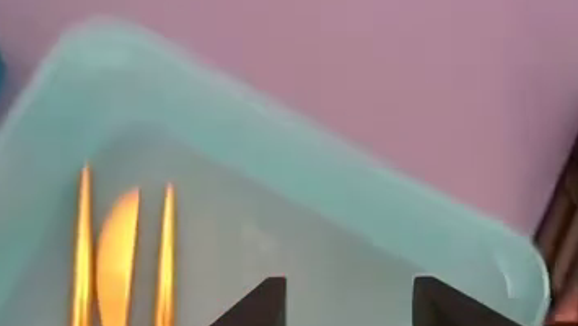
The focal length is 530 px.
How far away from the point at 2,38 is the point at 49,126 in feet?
0.231

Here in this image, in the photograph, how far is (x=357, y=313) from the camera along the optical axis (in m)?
0.234

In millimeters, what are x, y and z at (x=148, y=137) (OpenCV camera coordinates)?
(-62, -11, 238)

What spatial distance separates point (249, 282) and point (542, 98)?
18.7 cm

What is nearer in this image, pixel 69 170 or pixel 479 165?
pixel 69 170

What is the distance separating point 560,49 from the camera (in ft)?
0.976

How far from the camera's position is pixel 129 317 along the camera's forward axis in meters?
0.213

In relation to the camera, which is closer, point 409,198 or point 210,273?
point 210,273

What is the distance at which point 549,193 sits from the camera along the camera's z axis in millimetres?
272

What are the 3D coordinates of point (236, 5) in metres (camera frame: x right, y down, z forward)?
(-0.025, -0.076, 0.264)

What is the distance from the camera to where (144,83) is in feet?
0.804

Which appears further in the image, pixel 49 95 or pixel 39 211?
pixel 39 211

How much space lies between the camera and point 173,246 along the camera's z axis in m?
0.225

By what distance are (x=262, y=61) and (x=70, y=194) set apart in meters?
0.107

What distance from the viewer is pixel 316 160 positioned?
9.89 inches

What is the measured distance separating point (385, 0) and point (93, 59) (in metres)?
0.156

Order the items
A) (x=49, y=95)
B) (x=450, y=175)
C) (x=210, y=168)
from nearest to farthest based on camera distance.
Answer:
1. (x=49, y=95)
2. (x=210, y=168)
3. (x=450, y=175)

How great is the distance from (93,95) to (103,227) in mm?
54

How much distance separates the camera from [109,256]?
0.218m

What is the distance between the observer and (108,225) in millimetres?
222

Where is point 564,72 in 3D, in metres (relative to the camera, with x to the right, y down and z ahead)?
(0.153, -0.050, 0.294)

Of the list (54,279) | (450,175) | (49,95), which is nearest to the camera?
(49,95)

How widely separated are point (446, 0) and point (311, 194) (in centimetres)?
13.4
